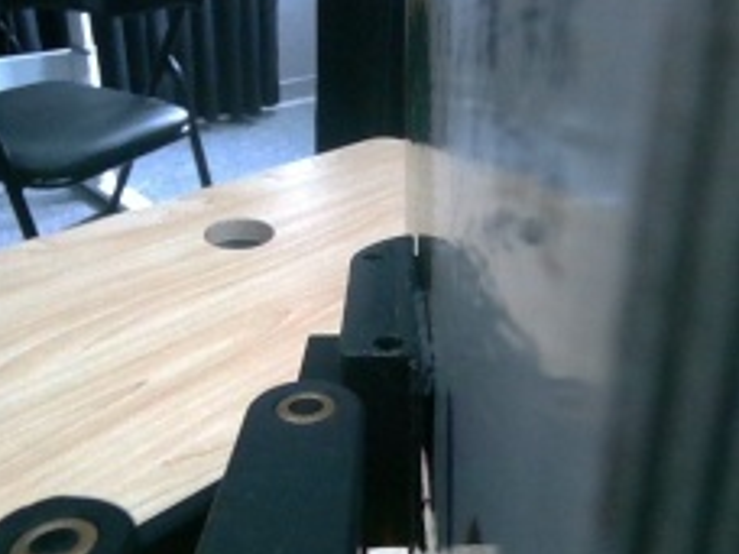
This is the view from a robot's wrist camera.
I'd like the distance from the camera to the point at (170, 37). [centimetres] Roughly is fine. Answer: 134
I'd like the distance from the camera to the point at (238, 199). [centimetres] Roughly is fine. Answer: 57
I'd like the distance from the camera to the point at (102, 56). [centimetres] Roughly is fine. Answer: 205
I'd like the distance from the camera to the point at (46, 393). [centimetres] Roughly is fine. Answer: 35
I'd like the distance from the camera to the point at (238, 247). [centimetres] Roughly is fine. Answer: 49
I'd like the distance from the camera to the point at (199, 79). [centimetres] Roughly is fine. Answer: 238
